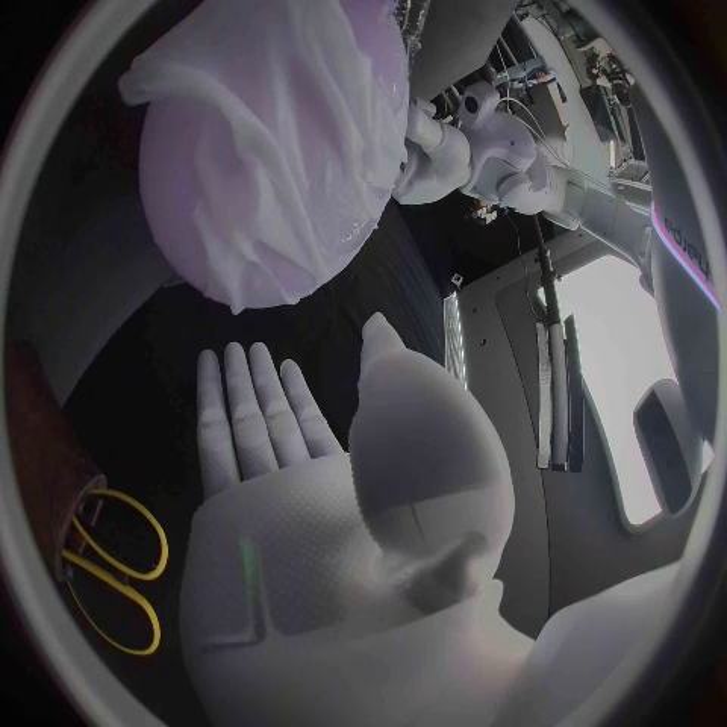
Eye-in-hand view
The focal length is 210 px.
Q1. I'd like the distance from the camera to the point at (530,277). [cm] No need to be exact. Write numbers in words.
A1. One hundred seventy-two centimetres

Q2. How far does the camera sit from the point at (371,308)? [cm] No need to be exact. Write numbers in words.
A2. One hundred fifteen centimetres

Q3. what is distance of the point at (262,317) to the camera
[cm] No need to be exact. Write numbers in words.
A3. Sixty-five centimetres

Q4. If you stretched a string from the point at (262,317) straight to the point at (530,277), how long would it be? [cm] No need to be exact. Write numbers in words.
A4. Two hundred fifty-seven centimetres

